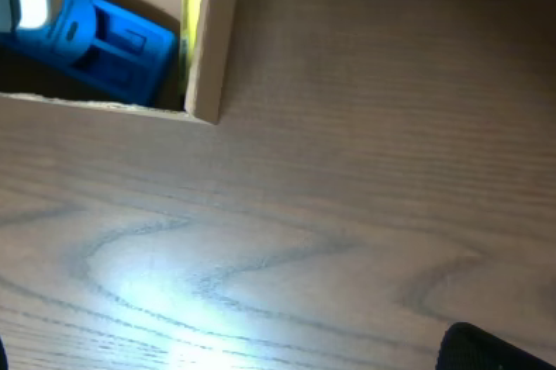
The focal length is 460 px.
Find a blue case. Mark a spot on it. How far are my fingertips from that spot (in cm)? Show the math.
Where the fingertips would meet: at (217, 360), depth: about 9.5 cm
Blue case: at (111, 48), depth: about 28.8 cm
Ahead = object depth - fingertip depth = 28.8 - 9.5 = 19.3 cm
Right of the fingertips: about -6.7 cm
Down from the fingertips: about -12.6 cm
Distance = sqrt(ahead^2 + right^2 + down^2) = sqrt(19.3^2 + (-6.7)^2 + (-12.6)^2) = 24.0 cm
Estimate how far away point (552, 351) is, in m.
0.303
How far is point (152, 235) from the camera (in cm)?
32.4
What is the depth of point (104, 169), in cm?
32.3
